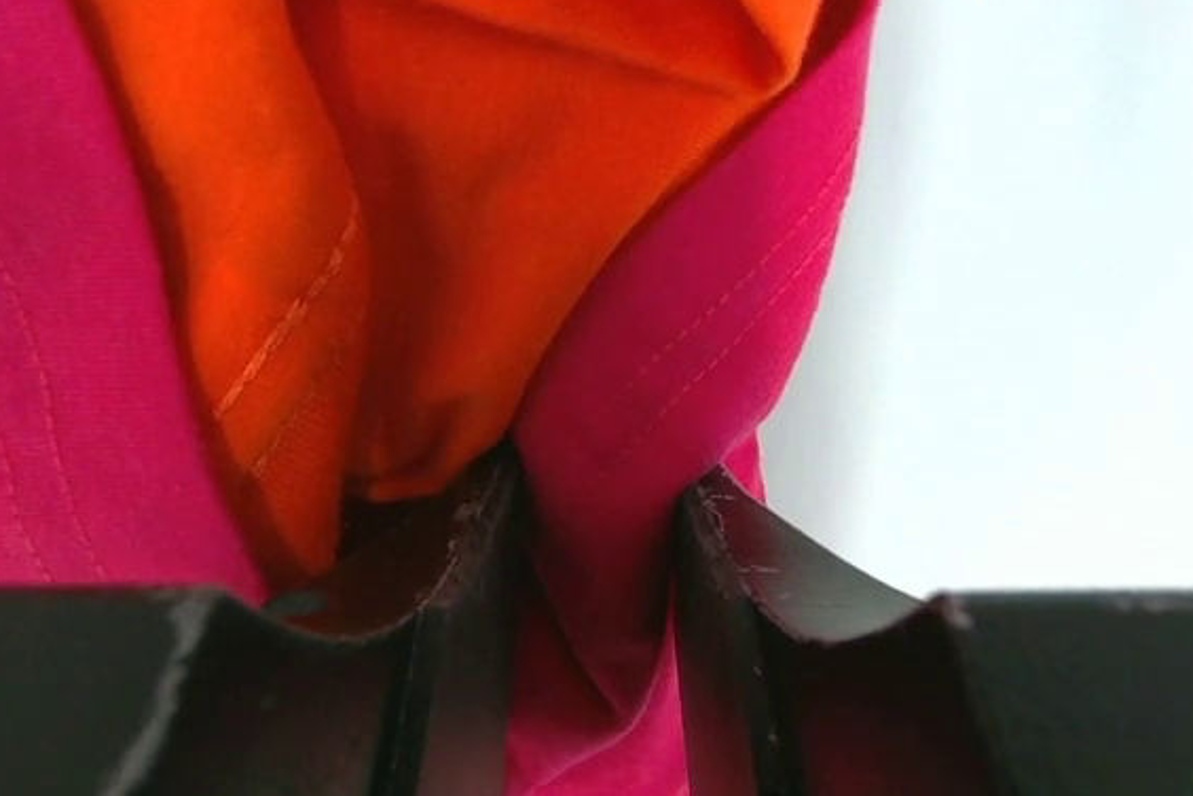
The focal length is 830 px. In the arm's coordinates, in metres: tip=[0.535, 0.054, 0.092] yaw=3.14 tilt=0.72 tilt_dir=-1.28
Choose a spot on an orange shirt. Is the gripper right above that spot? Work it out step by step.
Orange shirt: pixel (451, 155)
Going straight down, the gripper lands at: (667, 364)
Error right in the picture: about -0.006 m
Error up in the picture: about 0.050 m
Picture right, in the arm's axes = (cos(yaw), sin(yaw)) = (cos(3.14), sin(3.14)) = (-1.000, 0.002)
Picture up, in the arm's axes = (-sin(yaw), cos(yaw)) = (-0.002, -1.000)
Move = error right * picture right + error up * picture up = -0.006 * (-1.000, 0.002) + 0.050 * (-0.002, -1.000) = (0.006, -0.050) m
Goal = tip + move = (0.535, 0.054) + (0.006, -0.050) = (0.541, 0.004) m
Distance to move = sqrt(0.006^2 + (-0.050)^2) = 0.050 m
Lined up (within 0.02 m)? 0.050 >= 0.02, so no
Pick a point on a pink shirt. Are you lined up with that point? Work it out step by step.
Pink shirt: pixel (663, 388)
Going straight down, the gripper lands at: (667, 364)
Error right in the picture: about 0.020 m
Error up in the picture: about 0.021 m (measured in the arm's xy plane; from this camera angle, the point appears below the landing spot)
Picture right, in the arm's axes = (cos(yaw), sin(yaw)) = (cos(3.14), sin(3.14)) = (-1.000, 0.002)
Picture up, in the arm's axes = (-sin(yaw), cos(yaw)) = (-0.002, -1.000)
Move = error right * picture right + error up * picture up = 0.020 * (-1.000, 0.002) + 0.021 * (-0.002, -1.000) = (-0.020, -0.021) m
Goal = tip + move = (0.535, 0.054) + (-0.020, -0.021) = (0.515, 0.033) m
Distance to move = sqrt((-0.020)^2 + (-0.021)^2) = 0.029 m
Lined up (within 0.02 m)? 0.029 >= 0.02, so no
